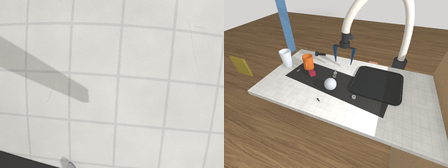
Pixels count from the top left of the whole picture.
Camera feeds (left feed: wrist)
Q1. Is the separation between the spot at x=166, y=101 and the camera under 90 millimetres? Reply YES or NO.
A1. NO

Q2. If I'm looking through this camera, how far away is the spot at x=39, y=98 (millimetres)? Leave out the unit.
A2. 189

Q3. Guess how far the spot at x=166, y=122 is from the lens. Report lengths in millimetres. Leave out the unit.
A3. 178

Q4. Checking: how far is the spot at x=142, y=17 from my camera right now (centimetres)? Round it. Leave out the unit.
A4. 17

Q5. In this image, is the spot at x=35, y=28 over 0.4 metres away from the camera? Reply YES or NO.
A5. NO

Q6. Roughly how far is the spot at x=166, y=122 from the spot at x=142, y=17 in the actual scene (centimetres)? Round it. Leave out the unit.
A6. 8

